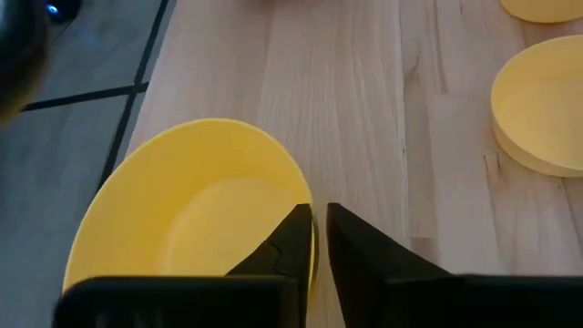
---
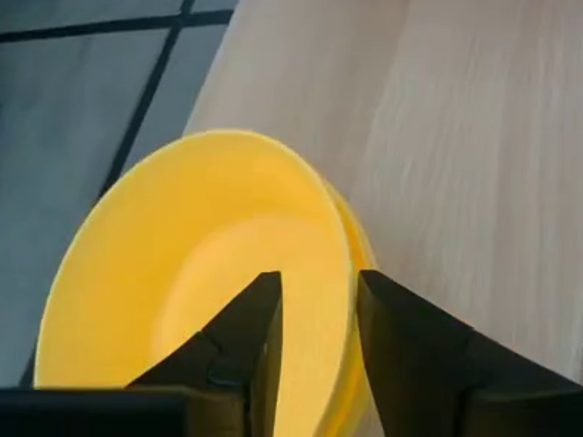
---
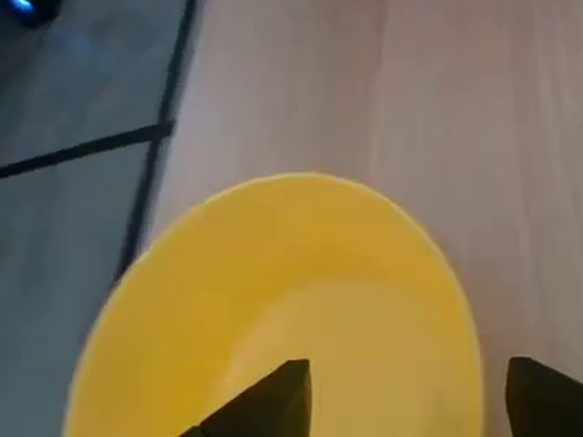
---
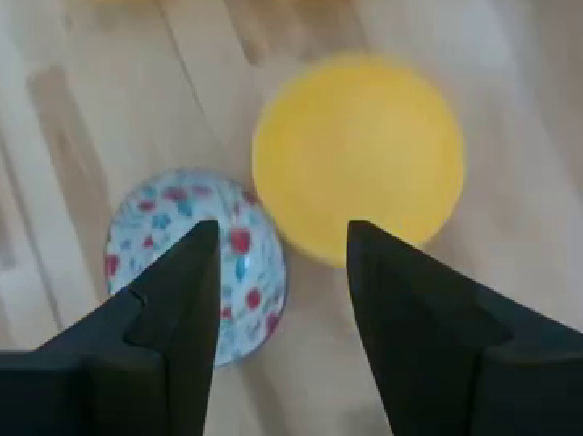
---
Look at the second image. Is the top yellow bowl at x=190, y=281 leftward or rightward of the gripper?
Left
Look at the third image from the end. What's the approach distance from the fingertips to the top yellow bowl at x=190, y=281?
About 0.066 meters
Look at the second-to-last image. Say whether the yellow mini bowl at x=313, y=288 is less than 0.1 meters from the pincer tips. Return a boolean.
True
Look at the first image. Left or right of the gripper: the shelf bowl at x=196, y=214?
Left
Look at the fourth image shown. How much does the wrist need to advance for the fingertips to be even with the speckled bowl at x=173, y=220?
About 0.202 meters
